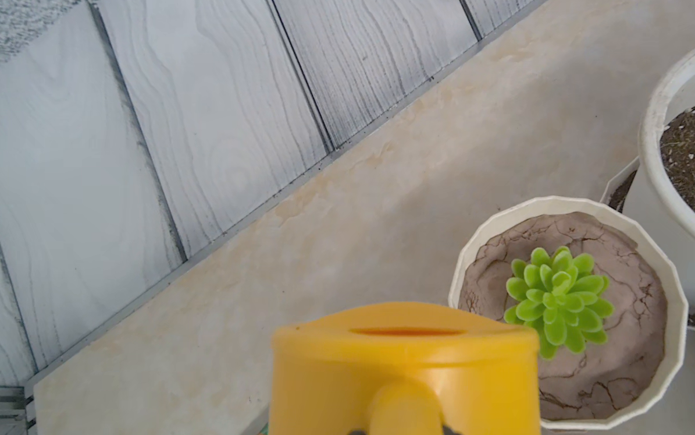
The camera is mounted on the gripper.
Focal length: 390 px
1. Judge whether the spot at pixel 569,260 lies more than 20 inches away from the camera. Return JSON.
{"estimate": false}
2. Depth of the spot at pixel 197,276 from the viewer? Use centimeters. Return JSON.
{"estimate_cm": 49.8}
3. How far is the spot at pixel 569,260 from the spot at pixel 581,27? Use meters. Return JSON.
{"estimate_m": 0.336}
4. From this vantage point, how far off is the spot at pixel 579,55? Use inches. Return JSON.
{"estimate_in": 16.5}
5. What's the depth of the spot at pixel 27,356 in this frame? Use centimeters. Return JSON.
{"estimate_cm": 52.3}
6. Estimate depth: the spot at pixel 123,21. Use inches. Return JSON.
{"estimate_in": 13.2}
